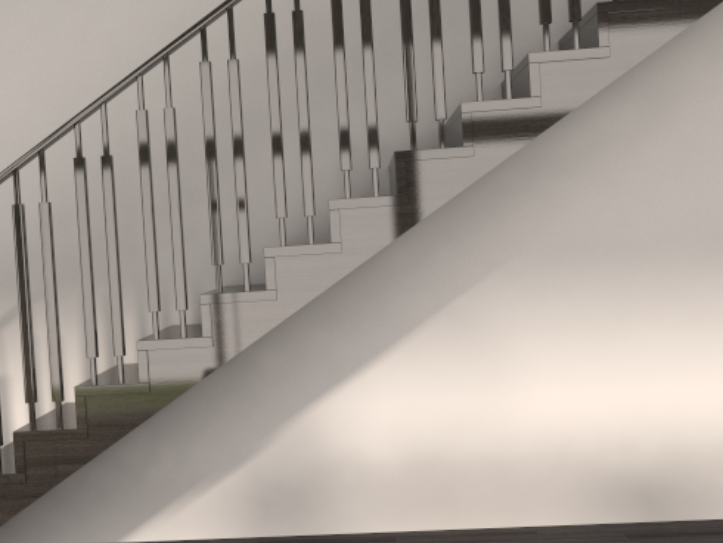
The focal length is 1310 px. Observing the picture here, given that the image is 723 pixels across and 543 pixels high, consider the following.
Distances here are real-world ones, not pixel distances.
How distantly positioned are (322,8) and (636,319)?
6.89ft

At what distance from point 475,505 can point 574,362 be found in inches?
32.7

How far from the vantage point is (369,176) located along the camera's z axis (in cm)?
632

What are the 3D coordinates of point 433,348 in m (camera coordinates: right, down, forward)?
(0.34, 0.37, 6.34)

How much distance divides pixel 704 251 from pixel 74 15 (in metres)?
3.21

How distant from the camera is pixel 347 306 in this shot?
6.34 m

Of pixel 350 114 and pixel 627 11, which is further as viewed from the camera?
pixel 350 114

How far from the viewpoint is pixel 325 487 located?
6.36 meters

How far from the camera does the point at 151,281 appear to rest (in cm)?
534

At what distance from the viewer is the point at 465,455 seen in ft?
20.8

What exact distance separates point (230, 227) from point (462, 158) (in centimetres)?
145

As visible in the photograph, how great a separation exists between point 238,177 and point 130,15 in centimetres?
144

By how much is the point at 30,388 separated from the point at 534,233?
2.50m

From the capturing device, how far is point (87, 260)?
5342mm

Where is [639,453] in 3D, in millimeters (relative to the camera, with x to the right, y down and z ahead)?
(1307, 865, 6357)

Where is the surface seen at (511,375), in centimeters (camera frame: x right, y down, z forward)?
(71, 50, 635)

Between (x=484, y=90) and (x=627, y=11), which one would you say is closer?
(x=627, y=11)

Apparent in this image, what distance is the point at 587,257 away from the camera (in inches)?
249

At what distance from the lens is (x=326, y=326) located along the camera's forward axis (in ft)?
20.8

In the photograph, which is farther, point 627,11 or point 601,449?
point 601,449

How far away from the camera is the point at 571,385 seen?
20.8 ft
